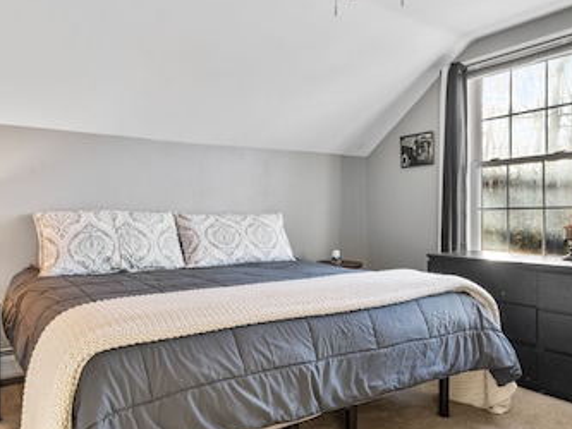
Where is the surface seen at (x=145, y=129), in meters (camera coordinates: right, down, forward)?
(-1.04, -0.62, 3.68)

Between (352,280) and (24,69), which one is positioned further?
(24,69)

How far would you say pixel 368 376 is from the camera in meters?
2.02

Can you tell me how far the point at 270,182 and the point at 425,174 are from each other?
133 centimetres

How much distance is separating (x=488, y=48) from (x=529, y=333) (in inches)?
82.3

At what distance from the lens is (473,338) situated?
2352 mm

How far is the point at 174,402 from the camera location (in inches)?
61.8

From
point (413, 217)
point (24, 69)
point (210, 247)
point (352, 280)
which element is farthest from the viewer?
point (413, 217)

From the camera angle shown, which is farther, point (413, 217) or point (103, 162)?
point (413, 217)

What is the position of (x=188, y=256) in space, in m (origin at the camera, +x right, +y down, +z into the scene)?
(-0.68, 0.29, 3.46)

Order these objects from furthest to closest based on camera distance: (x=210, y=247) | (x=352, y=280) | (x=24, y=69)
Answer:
1. (x=210, y=247)
2. (x=24, y=69)
3. (x=352, y=280)

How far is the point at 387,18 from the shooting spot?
3.30 meters

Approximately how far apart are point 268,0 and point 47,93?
1.49m

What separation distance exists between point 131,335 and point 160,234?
188cm

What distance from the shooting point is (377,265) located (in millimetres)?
4730

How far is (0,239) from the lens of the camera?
321cm

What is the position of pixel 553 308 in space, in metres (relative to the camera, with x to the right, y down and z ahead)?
(1.53, 0.54, 2.83)

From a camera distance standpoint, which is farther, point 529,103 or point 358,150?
point 358,150

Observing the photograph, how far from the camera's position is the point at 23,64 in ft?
9.58

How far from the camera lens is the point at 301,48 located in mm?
3381

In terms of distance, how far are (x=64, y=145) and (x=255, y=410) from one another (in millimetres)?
2518

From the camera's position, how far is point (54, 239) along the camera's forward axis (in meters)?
3.02

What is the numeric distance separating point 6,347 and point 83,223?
94 centimetres
